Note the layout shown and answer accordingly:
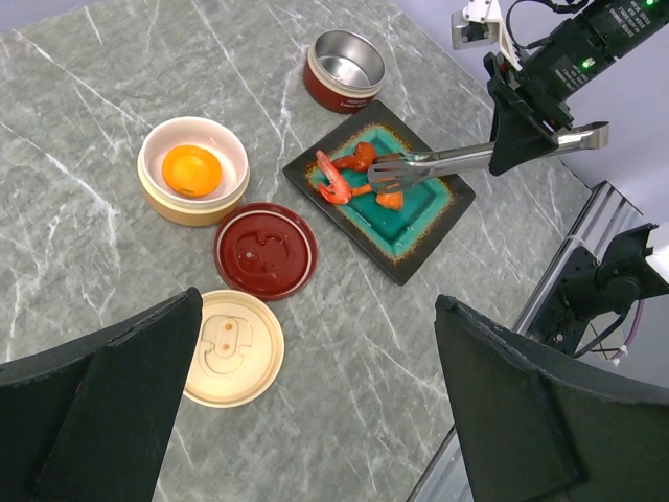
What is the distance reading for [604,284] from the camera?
515 millimetres

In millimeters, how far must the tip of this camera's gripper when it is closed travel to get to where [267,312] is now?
298

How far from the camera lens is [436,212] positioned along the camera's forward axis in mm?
571

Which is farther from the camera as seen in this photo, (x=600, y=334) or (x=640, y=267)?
(x=600, y=334)

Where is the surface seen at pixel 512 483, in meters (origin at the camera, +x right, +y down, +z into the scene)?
(0.038, 0.049, 0.086)

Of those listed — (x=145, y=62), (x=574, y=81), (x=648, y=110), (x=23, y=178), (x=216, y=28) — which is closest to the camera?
(x=574, y=81)

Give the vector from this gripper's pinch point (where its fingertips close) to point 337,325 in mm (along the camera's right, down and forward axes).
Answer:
(10, 66, 326)

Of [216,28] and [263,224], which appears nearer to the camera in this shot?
[263,224]

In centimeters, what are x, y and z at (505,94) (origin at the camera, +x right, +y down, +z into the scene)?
(16.6, -15.3, 39.1)

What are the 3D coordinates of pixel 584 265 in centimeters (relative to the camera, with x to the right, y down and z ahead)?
(39.7, 1.8, 64.1)

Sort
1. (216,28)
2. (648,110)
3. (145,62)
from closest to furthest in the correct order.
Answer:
(145,62) → (216,28) → (648,110)

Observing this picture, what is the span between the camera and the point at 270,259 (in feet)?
1.554

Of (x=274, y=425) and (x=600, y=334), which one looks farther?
(x=600, y=334)

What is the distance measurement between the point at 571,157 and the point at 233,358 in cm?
71.5

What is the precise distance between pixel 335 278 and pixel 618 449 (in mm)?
444

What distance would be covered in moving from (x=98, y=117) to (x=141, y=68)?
9.5 cm

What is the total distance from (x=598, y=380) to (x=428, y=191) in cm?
53.0

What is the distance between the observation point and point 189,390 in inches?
15.38

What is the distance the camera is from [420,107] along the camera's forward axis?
0.670 meters

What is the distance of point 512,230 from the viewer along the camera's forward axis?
0.629 meters

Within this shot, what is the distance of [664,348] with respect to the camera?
25.10 inches

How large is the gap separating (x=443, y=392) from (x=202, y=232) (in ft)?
1.113

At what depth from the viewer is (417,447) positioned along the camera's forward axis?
451mm

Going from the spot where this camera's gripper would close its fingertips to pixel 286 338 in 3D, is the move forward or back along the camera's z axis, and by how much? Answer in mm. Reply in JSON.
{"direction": "forward", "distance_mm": 301}

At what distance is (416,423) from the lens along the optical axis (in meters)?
0.461

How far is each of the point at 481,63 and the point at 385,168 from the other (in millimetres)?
378

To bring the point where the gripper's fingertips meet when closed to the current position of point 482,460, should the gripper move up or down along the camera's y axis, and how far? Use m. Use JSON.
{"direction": "down", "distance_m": 0.035}
